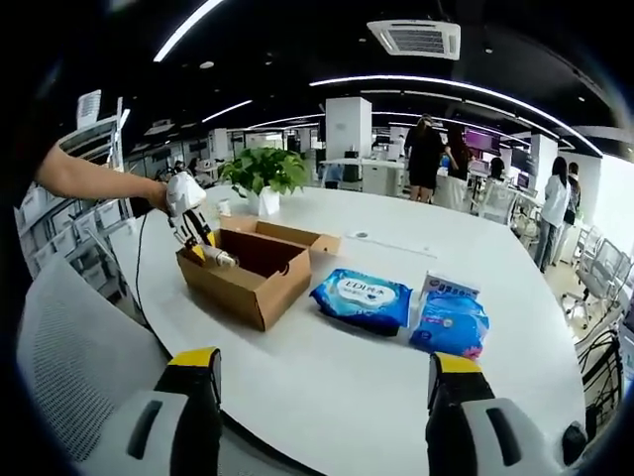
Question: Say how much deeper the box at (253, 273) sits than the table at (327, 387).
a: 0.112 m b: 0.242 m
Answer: b: 0.242 m

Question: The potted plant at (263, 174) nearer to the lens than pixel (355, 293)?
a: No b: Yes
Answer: a: No

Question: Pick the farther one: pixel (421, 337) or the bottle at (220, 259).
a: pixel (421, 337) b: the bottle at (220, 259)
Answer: b: the bottle at (220, 259)

